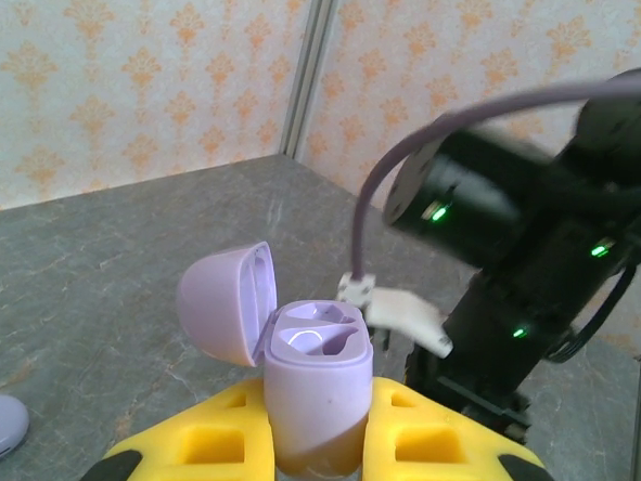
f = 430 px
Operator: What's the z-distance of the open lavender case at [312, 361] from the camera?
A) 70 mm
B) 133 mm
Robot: A) 70 mm
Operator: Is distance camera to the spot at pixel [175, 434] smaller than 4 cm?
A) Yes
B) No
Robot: B) No
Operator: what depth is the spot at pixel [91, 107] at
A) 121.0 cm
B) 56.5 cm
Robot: B) 56.5 cm
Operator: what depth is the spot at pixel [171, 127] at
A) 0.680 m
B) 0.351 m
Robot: A) 0.680 m
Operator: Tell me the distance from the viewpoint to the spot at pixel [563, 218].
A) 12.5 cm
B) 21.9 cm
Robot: B) 21.9 cm
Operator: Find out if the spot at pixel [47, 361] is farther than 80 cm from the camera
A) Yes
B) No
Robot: B) No
